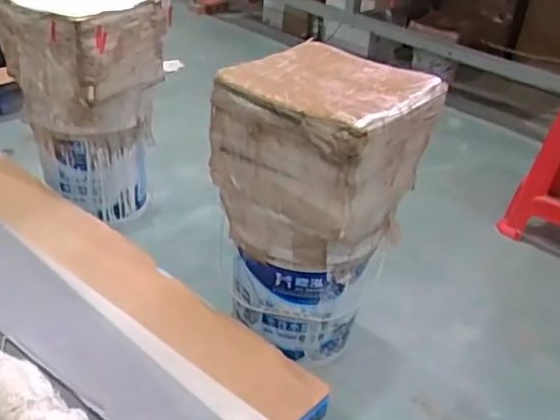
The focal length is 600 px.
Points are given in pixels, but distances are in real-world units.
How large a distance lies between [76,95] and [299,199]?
0.71m

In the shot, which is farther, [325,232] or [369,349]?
[369,349]

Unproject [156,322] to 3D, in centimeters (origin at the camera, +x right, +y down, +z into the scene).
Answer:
(-24.1, 21.9, 115.3)

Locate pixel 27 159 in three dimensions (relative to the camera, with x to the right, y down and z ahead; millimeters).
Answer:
(-898, -180, 2117)

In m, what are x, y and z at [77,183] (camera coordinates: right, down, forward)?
(-0.548, -0.071, 1.610)

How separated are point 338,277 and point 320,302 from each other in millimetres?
65

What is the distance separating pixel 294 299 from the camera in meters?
1.19

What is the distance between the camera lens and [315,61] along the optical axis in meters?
1.15

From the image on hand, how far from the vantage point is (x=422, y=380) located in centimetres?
135.3

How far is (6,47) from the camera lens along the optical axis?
1489 mm

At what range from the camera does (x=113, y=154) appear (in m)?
1.60

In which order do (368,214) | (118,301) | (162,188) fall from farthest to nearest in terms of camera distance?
(162,188), (118,301), (368,214)

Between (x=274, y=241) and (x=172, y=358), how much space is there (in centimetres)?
28.2

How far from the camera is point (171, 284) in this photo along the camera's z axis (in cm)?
123.8

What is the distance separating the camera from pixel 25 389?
31.1cm

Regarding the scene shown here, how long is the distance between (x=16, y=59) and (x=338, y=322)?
3.344 feet

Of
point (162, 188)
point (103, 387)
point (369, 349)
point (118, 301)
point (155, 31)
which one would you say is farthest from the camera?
point (162, 188)

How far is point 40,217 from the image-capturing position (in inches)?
55.66

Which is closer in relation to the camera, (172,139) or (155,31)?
(155,31)

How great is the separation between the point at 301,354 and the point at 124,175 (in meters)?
0.73

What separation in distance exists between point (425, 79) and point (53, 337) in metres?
0.82

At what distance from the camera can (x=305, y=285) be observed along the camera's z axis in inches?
45.62

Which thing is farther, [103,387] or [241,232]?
[241,232]
